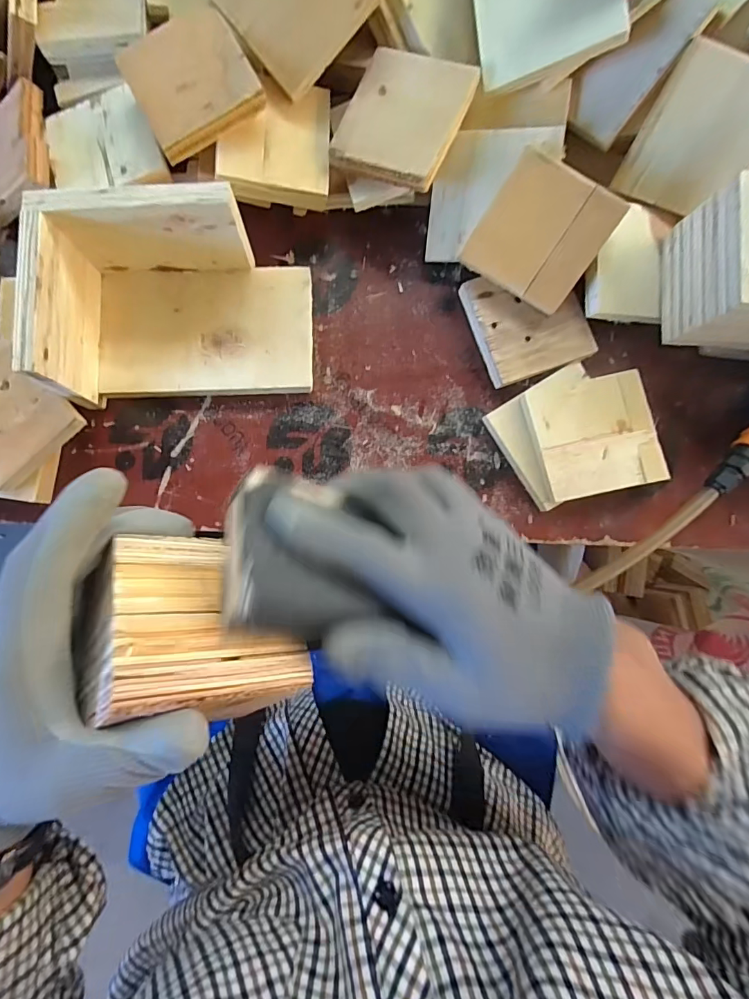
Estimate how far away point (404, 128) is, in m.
0.341
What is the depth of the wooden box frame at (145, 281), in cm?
34.5
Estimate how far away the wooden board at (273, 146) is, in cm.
36.0
